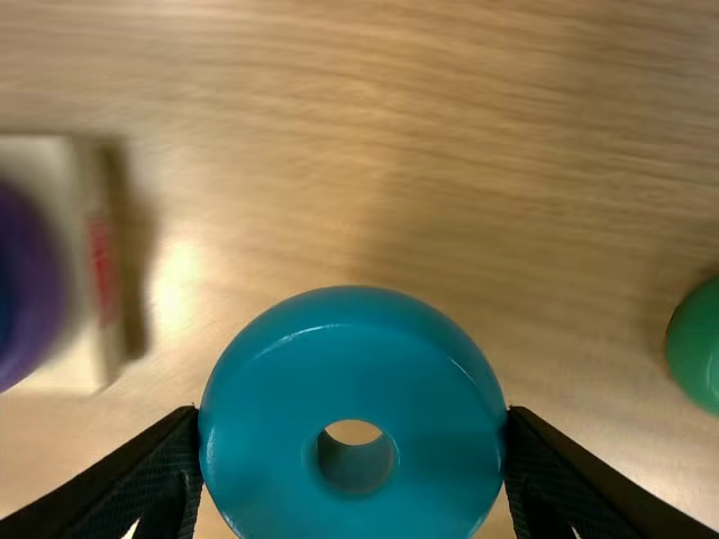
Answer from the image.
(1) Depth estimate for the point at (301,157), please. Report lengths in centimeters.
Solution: 14.5 cm.
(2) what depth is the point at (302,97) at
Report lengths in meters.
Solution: 0.140 m.
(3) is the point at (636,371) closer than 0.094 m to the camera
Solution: No.
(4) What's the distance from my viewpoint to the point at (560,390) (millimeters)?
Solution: 167 mm.
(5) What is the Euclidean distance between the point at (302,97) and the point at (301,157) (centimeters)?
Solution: 1.9 cm.
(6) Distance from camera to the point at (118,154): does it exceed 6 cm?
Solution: Yes.
